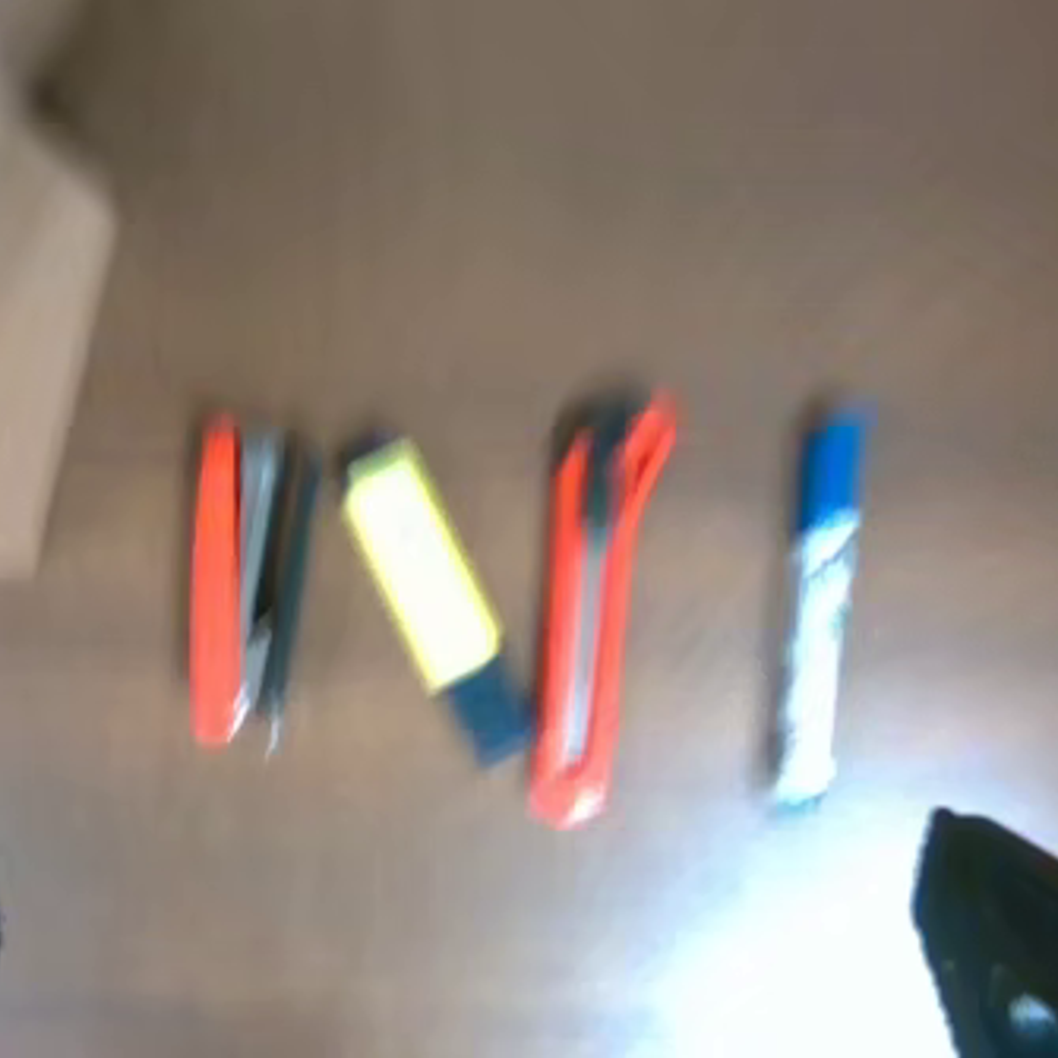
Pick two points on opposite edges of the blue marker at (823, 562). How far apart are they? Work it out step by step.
Physical span ≈ 13.9 cm
Endpoints: (800, 802), (838, 409)
Span in the image = √((838 − 800)² + (802 − 409)²) = 395 px
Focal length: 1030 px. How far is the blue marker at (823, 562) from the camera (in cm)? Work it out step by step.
Depth = focal length × physical span / span in the image = 1030 × 13.9 / 395 = 36.2 cm
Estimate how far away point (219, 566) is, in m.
0.35
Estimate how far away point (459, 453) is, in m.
0.37
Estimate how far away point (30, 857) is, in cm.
36.7
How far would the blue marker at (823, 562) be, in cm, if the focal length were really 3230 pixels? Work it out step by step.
Depth = focal length × physical span / span in the image = 3230 × 13.9 / 395 = 113.7 cm
